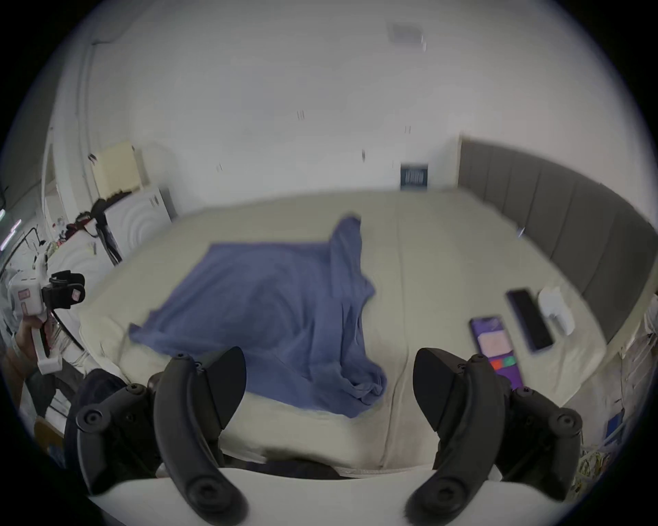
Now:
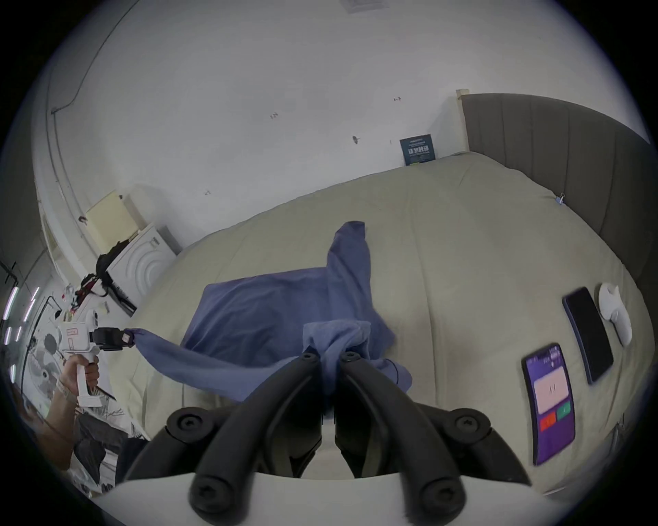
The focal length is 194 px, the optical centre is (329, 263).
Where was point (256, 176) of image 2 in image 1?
[269, 165]
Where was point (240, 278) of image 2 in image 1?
[246, 243]
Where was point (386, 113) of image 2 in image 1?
[395, 139]
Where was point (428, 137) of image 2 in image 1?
[425, 166]
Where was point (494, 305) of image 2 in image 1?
[450, 286]
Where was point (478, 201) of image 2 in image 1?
[452, 222]
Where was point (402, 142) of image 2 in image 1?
[402, 166]
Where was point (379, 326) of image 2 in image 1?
[365, 284]
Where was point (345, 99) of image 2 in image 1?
[364, 119]
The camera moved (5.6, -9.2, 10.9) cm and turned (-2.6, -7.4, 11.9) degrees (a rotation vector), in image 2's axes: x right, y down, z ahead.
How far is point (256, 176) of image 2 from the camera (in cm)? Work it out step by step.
Match in image 1: (269, 165)
Lens distortion: too large to triangulate
Depth by eye ≈ 101.6 cm
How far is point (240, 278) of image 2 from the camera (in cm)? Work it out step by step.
Match in image 1: (246, 243)
Lens distortion: small
Corrected for the turn = (246, 243) rotated by (2.6, 7.4, -11.9) degrees = (271, 250)
Disparity in x = 271 − 240 = 31 px
Pixels from centre = 271 − 329 = -58 px
Depth = (focal length × move right − pixels from centre × move ahead) ÷ disparity = (194 × 5.6 − (-58) × 10.9) ÷ 31 = (1086.4 − (-632.2)) ÷ 31 = 1718.6 ÷ 31 = 55.4 cm
